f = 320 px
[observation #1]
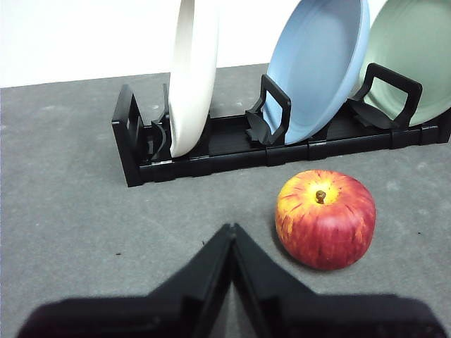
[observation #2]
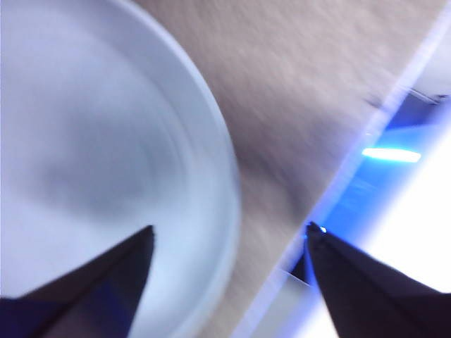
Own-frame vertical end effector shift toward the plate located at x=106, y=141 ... Up
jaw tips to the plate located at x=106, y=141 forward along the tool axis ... 5.2 centimetres
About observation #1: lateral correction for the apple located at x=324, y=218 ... Right
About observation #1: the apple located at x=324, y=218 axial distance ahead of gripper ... 8.8 centimetres
